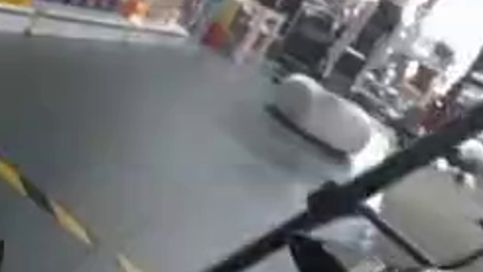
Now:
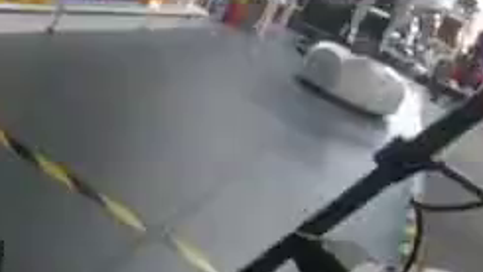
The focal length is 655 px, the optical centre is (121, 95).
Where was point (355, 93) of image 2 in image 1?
[323, 129]
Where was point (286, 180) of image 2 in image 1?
[242, 208]
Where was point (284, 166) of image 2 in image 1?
[242, 194]
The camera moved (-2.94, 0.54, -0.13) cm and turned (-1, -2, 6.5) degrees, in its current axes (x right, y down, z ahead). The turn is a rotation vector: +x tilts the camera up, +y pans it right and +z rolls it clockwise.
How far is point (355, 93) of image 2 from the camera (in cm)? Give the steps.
Match in image 1: (323, 129)
Lens distortion: small
Without the rotation = (323, 129) rotated by (1, 2, -6.5) degrees = (350, 93)
Shift in x = 350 - 355 = -5 px, too small to triangulate
Estimated depth: about 375.2 cm
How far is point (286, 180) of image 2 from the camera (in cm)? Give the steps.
Match in image 1: (242, 208)
Lens distortion: small
Without the rotation = (242, 208) rotated by (1, 2, -6.5) degrees = (277, 181)
Shift in x = 277 - 286 = -9 px, too small to triangulate
Estimated depth: about 210.6 cm
